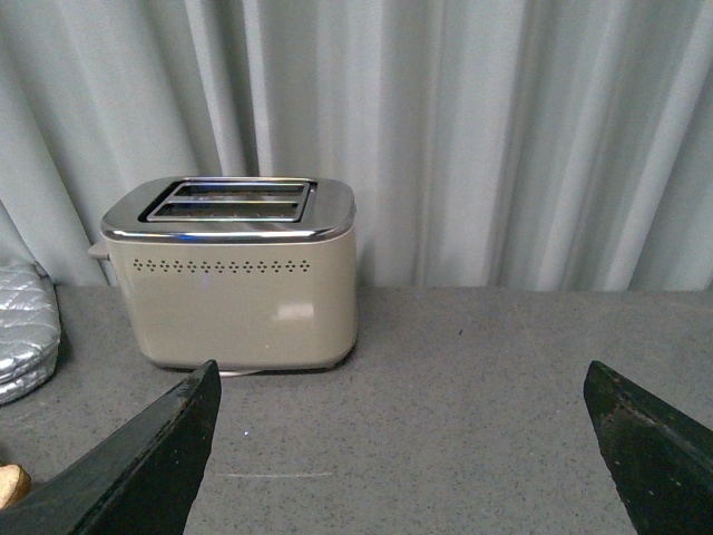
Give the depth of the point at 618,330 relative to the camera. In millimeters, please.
575 mm
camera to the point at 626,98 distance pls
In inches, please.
21.5 in
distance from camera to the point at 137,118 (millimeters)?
538 mm
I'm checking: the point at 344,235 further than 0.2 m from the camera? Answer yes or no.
Yes
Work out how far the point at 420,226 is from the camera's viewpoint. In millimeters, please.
656 mm
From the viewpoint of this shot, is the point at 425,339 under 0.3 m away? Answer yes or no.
No
